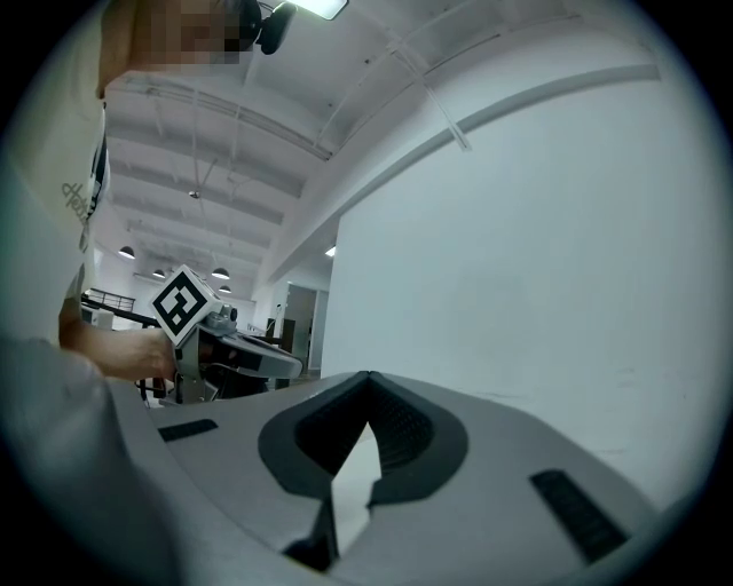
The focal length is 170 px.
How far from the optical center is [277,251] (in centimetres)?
323.1

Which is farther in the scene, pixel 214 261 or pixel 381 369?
pixel 214 261

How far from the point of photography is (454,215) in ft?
1.88

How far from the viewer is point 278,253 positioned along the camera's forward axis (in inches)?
119.58

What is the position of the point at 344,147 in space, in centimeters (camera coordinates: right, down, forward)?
(-25.4, -170.1, 167.4)

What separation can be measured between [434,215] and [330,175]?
1.63 metres

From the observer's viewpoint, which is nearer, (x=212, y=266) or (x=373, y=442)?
(x=373, y=442)

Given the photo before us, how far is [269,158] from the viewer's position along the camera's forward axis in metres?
2.15

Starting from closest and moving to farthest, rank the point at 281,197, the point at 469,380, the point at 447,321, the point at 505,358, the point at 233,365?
the point at 233,365
the point at 505,358
the point at 469,380
the point at 447,321
the point at 281,197

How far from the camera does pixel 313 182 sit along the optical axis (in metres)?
2.32

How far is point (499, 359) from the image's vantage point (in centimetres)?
37.7

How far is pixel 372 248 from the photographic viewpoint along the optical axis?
2.985ft

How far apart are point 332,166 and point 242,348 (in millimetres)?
2256

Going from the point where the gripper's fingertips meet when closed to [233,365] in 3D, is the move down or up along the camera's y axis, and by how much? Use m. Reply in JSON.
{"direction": "down", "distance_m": 0.037}

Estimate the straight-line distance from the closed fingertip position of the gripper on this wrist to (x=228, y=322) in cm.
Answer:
21.1

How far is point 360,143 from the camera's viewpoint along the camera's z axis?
52.82 inches

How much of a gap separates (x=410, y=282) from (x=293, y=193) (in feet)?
10.27

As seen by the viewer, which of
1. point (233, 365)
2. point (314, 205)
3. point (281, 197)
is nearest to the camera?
point (233, 365)

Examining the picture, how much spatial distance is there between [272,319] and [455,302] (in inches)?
130.23

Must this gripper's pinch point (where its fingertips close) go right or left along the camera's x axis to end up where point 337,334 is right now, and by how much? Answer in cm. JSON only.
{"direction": "left", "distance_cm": 16.1}

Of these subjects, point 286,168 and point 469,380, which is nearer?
point 469,380

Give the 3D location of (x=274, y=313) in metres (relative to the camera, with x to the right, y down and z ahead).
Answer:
(-2.289, 0.537, 4.017)

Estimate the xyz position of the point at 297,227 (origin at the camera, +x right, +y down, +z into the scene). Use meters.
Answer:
(-0.982, -0.925, 2.299)

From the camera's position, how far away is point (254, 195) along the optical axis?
3009 millimetres

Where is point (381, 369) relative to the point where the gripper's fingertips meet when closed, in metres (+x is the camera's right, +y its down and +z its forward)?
(0.075, 0.272, 0.579)

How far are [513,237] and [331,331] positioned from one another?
1.00 m

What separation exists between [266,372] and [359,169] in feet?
4.74
